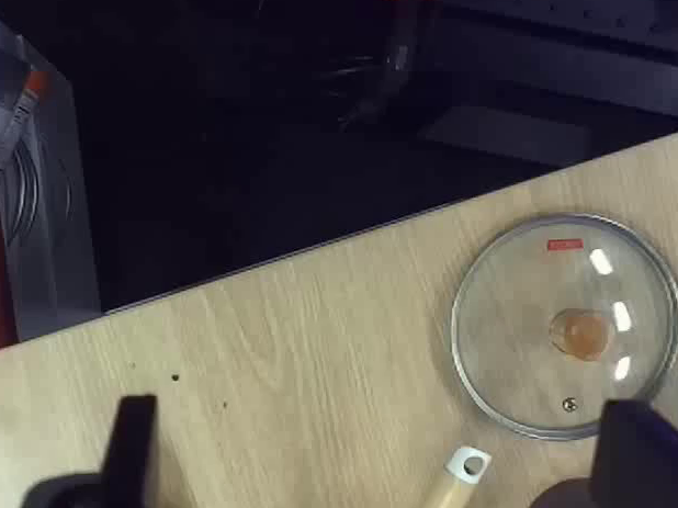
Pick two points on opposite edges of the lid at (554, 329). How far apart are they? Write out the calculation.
Real span ~ 17.4 cm
Opposite edges: (467, 387), (662, 259)
Span in pixels = sqrt((662 - 467)**2 + (387 - 259)**2) = 233 px
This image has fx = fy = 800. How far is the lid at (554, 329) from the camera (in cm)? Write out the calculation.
Distance = focal length * real span / span in pixels = 800 * 17.4 / 233 = 59.7 cm
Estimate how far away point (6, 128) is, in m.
0.763
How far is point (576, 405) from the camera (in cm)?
62.8
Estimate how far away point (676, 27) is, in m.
0.607
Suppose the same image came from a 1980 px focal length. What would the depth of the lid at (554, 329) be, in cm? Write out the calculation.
Distance = focal length * real span / span in pixels = 1980 * 17.4 / 233 = 147.9 cm
